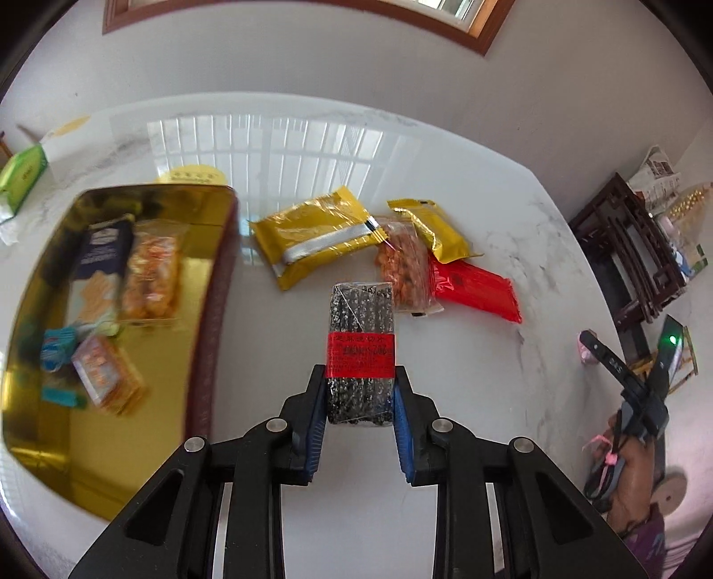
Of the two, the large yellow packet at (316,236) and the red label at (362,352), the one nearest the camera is the red label.
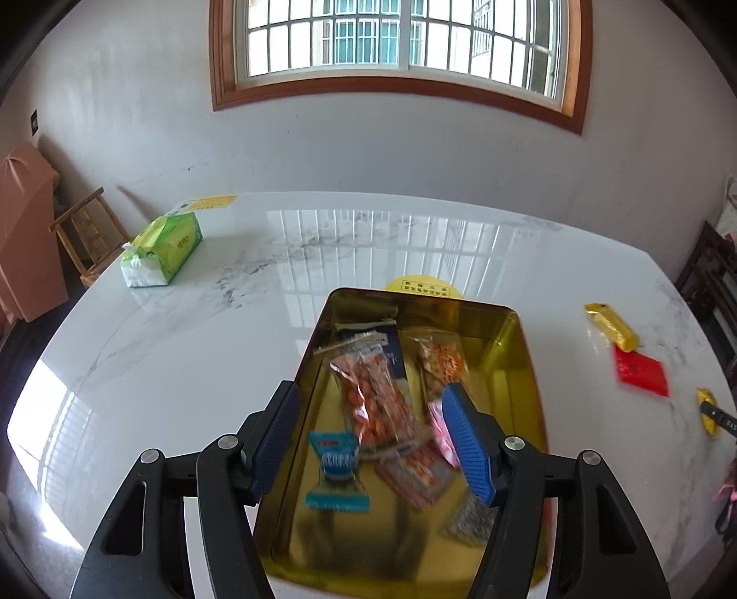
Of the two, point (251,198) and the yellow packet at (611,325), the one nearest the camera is the yellow packet at (611,325).
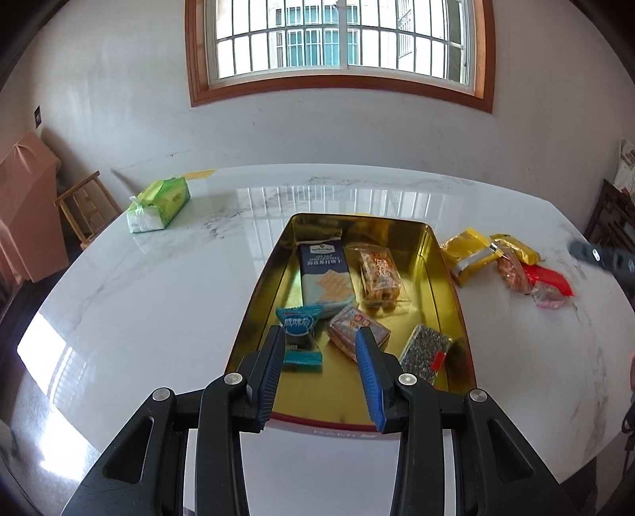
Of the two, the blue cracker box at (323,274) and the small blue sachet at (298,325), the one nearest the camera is the small blue sachet.
